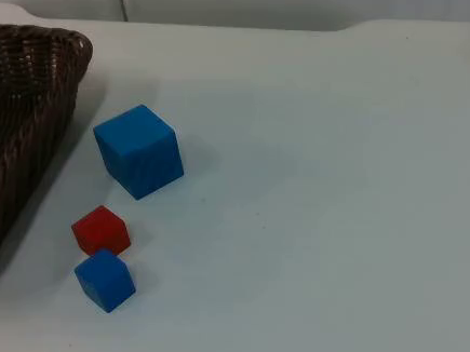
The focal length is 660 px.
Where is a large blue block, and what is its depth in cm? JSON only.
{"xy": [138, 150], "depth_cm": 53.0}
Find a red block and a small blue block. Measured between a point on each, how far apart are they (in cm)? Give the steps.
Red block: pixel (101, 231), depth ≈ 50.8 cm
Small blue block: pixel (105, 280), depth ≈ 47.3 cm
Offset in the image plane ≈ 3.9 cm
Depth offset = 50.8 − 47.3 = 3.5 cm
Straight-line distance = √(offset in the image plane² + depth offset²) = √(3.9² + 3.5²) = 5.2 cm
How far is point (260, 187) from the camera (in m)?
0.570
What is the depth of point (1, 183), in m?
0.506
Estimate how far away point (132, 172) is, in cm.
54.0
